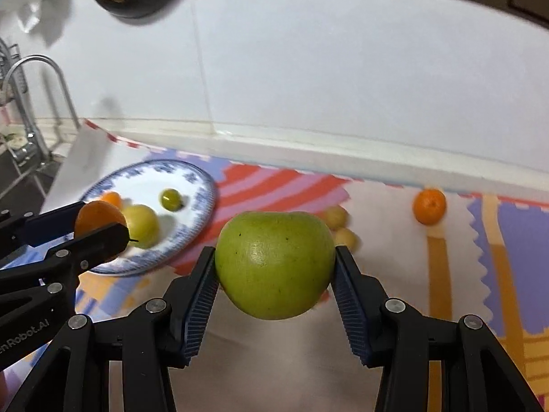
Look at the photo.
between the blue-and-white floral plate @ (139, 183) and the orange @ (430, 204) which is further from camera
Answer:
the blue-and-white floral plate
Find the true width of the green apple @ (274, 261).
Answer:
0.047m
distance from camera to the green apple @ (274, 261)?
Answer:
0.096m
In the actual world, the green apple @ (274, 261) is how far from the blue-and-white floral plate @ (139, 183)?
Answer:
0.356m
